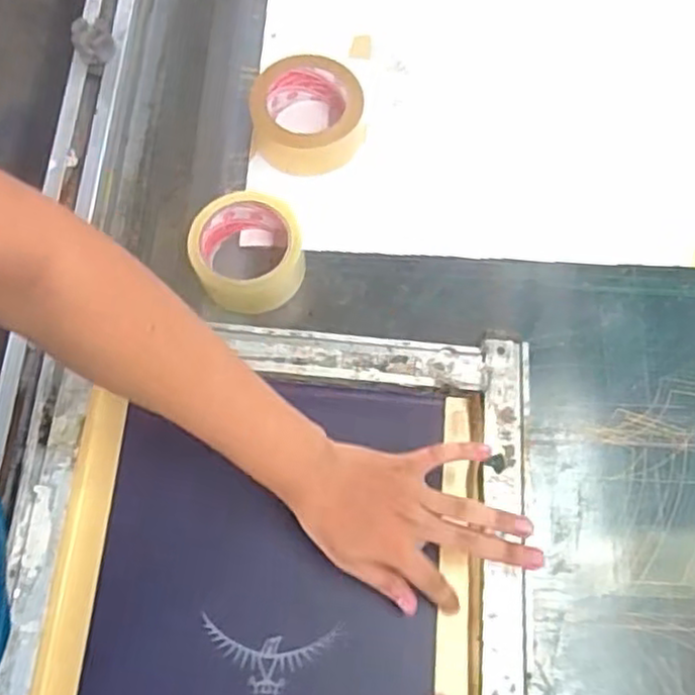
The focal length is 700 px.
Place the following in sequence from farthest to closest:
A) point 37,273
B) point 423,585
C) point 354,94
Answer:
1. point 354,94
2. point 423,585
3. point 37,273

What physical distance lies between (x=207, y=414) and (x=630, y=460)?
0.363 m

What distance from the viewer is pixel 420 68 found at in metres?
0.751

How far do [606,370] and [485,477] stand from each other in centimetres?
15.8

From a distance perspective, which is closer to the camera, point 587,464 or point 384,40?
point 587,464

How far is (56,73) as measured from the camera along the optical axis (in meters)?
1.634

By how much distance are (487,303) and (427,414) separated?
0.119 meters

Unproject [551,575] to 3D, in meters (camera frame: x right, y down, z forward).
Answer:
(0.164, 0.183, 0.566)

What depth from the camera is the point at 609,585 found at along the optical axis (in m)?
0.562

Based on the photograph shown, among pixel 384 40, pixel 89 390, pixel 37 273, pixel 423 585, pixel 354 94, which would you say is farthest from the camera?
pixel 384 40

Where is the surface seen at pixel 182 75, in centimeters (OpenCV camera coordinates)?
(-17.2, -28.3, 73.0)

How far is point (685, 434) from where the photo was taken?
0.600 m

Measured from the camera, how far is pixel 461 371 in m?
0.596

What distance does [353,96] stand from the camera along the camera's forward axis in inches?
26.59

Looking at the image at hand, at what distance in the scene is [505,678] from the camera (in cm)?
51.8

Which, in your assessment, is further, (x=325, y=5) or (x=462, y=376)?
(x=325, y=5)

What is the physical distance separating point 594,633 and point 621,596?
3.7cm

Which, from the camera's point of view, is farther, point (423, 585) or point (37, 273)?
point (423, 585)

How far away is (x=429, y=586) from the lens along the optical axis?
51.9 cm

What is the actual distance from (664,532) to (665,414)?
0.100m

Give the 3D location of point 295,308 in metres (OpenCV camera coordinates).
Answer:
(-0.048, -0.036, 0.649)

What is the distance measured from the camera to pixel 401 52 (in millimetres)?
742

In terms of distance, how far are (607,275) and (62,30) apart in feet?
5.151
